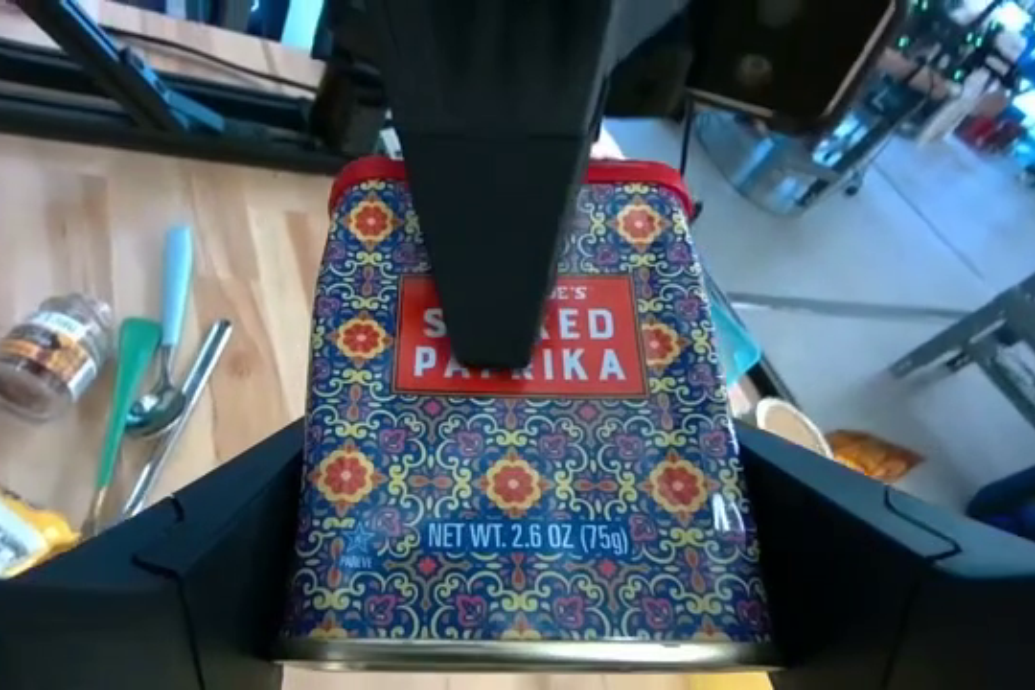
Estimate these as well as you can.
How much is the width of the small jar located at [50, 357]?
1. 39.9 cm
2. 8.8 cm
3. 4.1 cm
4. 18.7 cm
3
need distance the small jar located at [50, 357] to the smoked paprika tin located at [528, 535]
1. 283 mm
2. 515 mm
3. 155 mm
1
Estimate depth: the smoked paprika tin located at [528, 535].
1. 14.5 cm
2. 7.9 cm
2
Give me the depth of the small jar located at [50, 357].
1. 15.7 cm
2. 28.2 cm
2
